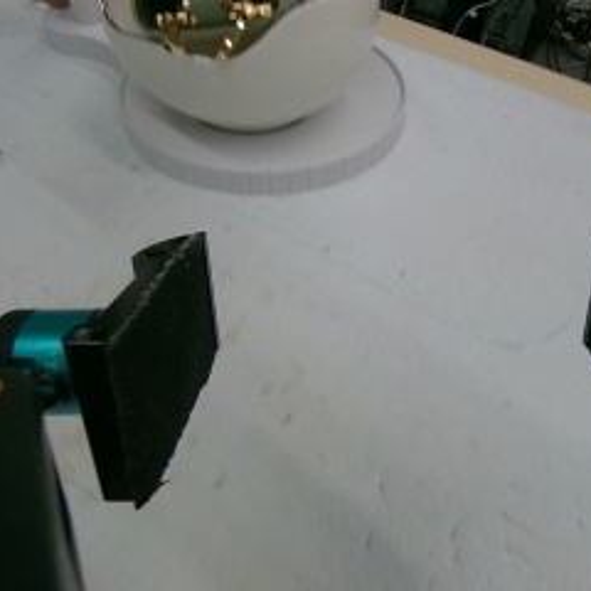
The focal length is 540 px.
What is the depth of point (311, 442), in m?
0.195
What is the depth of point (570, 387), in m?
0.217
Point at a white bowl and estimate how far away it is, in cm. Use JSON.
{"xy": [252, 92], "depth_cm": 24.3}
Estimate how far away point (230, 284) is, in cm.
23.8
